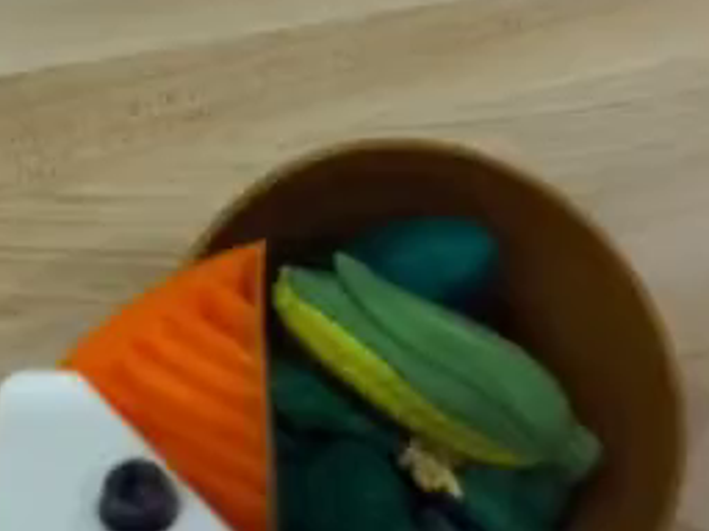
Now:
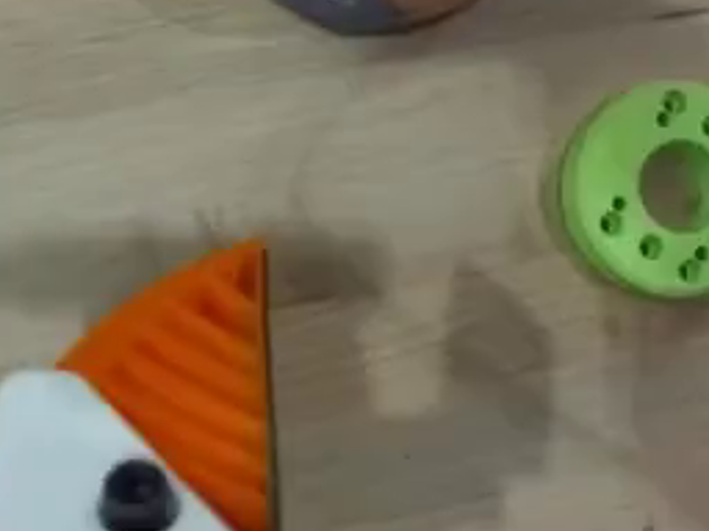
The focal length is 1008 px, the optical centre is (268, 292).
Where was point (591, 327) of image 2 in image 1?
out of view
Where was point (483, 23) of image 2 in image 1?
out of view
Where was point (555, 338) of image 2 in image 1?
out of view
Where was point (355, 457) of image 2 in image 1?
out of view
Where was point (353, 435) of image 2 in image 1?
out of view
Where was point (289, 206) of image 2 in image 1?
out of view
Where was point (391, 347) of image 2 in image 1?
out of view
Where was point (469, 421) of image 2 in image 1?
out of view
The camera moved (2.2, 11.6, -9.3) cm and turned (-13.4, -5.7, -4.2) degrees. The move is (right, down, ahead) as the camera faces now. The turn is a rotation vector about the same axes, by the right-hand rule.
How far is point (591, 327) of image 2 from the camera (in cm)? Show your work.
Same point in image 1: out of view, so can't triangulate
Depth by eye ≈ 41.8 cm
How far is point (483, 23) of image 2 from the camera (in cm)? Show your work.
Same point in image 1: out of view, so can't triangulate
Depth by eye ≈ 43.9 cm
